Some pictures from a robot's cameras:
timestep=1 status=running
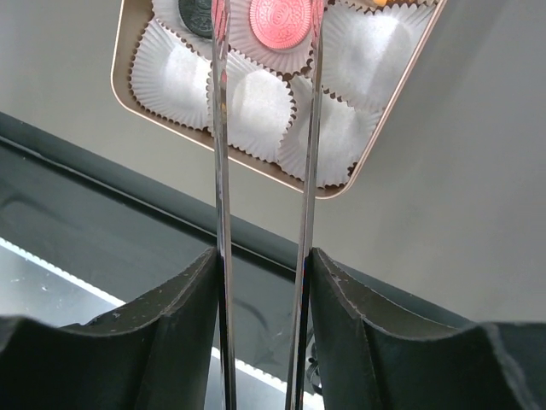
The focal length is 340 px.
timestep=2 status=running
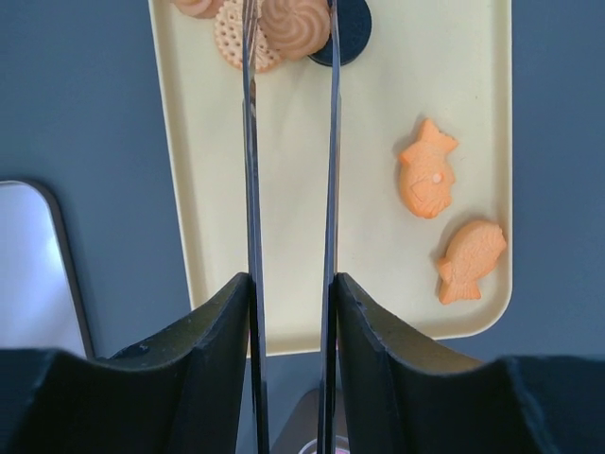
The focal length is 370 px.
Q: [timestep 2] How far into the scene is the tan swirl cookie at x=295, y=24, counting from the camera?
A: about 21.6 centimeters
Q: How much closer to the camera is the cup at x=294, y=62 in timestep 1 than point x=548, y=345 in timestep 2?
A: 5.1 centimeters
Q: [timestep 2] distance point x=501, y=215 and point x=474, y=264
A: about 4.0 centimeters
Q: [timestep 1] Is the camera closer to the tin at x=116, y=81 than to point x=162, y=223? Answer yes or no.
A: yes
